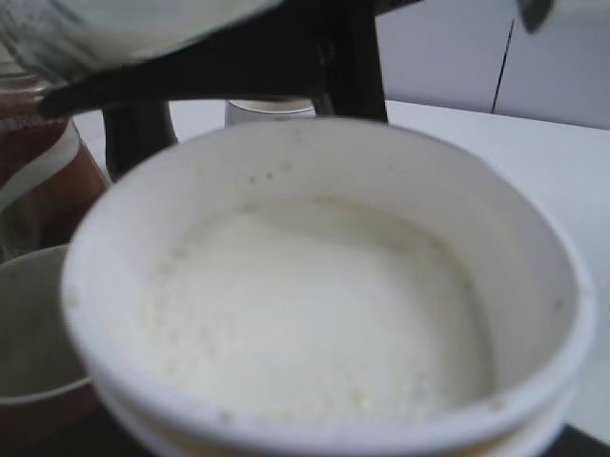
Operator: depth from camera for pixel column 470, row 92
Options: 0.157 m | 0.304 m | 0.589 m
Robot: 0.589 m
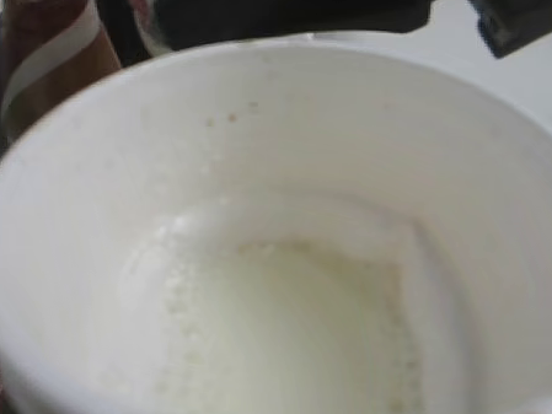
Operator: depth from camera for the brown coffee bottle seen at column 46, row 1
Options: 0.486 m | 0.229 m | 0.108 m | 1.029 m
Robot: 0.229 m
